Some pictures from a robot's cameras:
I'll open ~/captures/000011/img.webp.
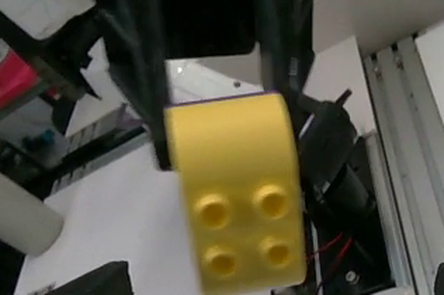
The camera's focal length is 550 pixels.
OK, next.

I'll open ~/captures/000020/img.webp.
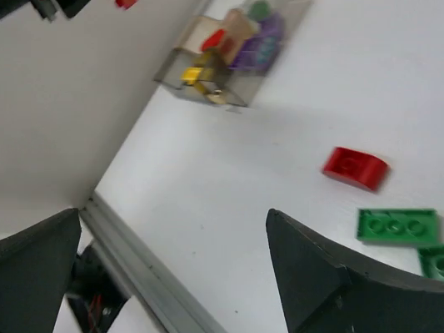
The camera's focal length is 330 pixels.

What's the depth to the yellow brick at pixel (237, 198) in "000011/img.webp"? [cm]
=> 14.7 centimeters
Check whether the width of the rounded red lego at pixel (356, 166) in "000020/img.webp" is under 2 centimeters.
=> no
